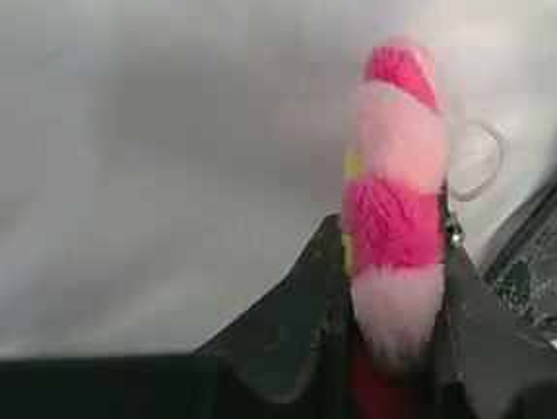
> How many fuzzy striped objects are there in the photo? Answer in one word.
One
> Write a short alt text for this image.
Pink striped plush item in gripper
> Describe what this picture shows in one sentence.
A dark gripper holds a fuzzy plush object with pink stripes in front of a plain whitish surface.
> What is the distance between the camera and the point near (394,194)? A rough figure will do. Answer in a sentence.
The depth is 94 millimeters.
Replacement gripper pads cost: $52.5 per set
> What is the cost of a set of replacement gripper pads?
$52.5 per set
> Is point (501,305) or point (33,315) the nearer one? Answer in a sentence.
Point (501,305) is nearer the lens.
